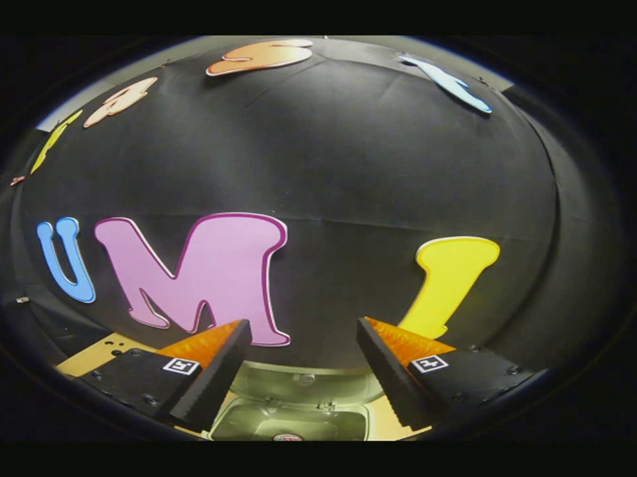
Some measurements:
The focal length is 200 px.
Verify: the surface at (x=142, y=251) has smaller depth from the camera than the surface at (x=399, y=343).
no
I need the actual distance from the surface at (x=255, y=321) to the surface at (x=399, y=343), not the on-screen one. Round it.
0.24 metres
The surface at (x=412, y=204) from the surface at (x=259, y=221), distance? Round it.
0.19 metres
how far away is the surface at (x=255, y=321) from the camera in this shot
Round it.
0.27 metres
